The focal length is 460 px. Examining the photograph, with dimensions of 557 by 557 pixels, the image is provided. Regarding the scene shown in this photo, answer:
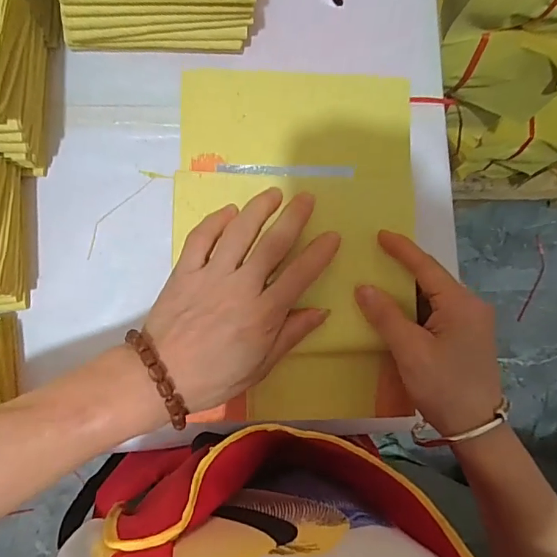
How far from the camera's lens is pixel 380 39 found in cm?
48.4

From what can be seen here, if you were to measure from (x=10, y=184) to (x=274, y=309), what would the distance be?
275 mm

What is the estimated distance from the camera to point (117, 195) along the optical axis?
0.44m

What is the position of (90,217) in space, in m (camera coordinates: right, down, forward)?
(-0.177, -0.057, 0.434)

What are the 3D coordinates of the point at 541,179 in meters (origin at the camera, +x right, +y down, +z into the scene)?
(0.770, -0.288, 1.338)

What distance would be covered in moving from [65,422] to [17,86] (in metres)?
0.28

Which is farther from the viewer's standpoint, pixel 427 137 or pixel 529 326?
pixel 529 326

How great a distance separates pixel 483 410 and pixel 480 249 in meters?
1.27

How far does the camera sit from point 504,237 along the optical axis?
1423mm

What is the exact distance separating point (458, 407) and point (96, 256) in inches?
13.43

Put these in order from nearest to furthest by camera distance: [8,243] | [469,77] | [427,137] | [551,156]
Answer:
[8,243] < [427,137] < [469,77] < [551,156]

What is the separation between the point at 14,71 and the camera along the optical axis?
0.36 meters

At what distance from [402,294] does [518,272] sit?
1.33 meters

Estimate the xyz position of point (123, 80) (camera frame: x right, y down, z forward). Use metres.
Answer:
(-0.152, -0.193, 0.453)

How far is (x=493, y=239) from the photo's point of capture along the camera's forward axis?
1417 millimetres

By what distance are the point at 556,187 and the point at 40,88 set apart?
1386 millimetres

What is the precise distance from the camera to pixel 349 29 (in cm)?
48.5

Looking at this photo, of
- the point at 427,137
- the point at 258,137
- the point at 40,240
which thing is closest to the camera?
the point at 258,137

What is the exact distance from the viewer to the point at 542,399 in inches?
55.73

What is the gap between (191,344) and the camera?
253mm

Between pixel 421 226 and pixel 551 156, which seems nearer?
pixel 421 226

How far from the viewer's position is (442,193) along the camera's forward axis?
471mm
